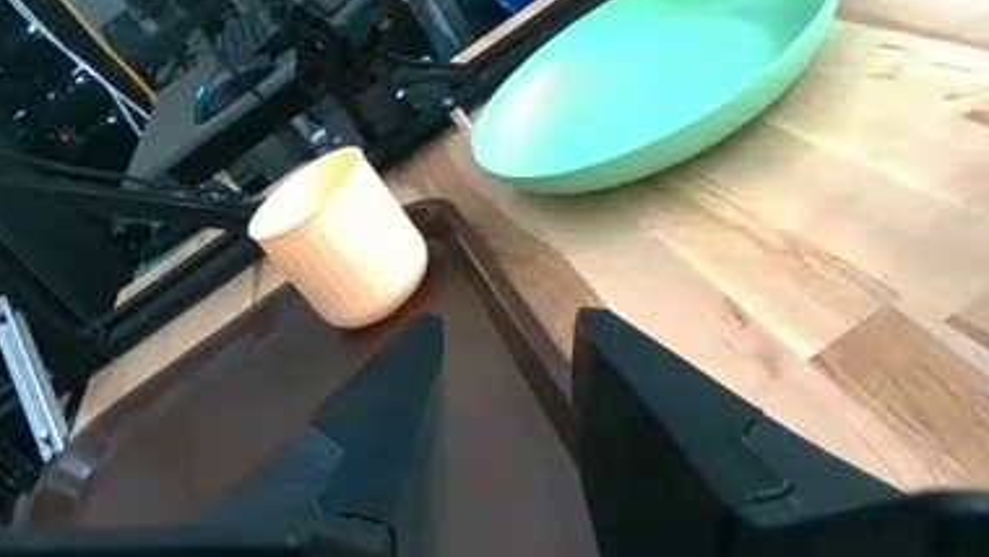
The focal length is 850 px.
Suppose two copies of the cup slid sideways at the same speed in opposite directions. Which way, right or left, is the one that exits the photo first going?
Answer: left
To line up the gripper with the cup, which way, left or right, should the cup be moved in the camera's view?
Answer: right
